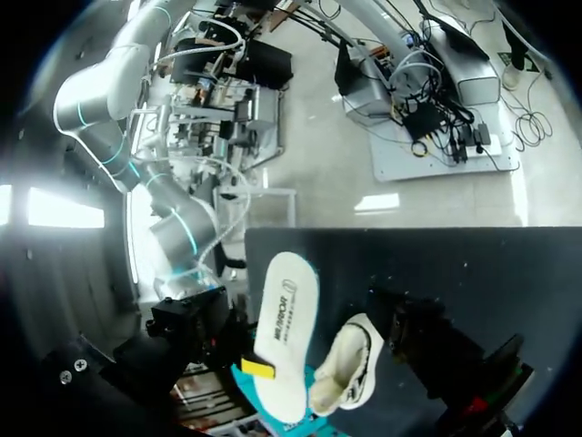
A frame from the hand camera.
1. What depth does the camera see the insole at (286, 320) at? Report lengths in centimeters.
Close to 16.8 centimeters.
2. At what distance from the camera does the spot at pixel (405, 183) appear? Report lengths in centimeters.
Its depth is about 90.2 centimeters.
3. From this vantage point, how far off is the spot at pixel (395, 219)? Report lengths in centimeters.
Close to 96.7 centimeters.
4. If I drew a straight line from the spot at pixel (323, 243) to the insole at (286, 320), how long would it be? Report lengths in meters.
About 0.240 meters, straight-line.
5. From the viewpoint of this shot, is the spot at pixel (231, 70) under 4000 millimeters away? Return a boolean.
True
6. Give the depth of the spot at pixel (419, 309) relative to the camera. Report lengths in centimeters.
Approximately 6.2 centimeters.
